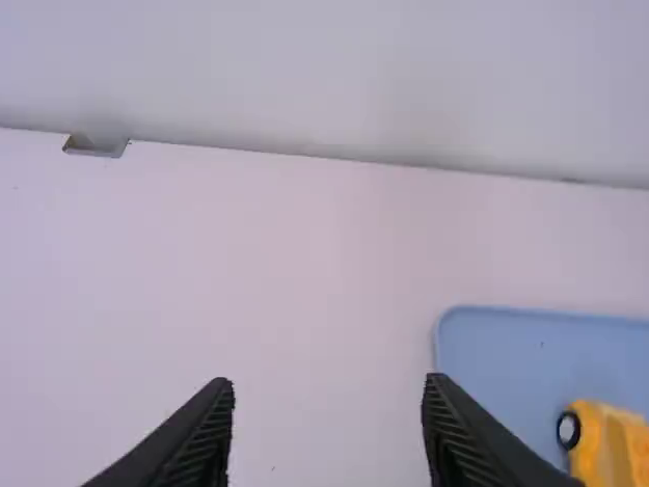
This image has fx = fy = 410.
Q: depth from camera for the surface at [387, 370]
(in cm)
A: The surface at [387, 370] appears at a camera distance of 34 centimetres.
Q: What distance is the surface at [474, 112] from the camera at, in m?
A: The estimated depth of the surface at [474, 112] from the camera is 0.45 metres.
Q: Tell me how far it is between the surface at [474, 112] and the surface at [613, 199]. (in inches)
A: A straight line from the surface at [474, 112] to the surface at [613, 199] would be 8 inches long.
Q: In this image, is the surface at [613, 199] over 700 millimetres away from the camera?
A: nope
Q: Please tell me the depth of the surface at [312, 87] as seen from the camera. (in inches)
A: The estimated depth of the surface at [312, 87] from the camera is 17 inches.
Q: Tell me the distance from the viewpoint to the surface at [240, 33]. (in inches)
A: The surface at [240, 33] lies at roughly 15 inches from the camera.
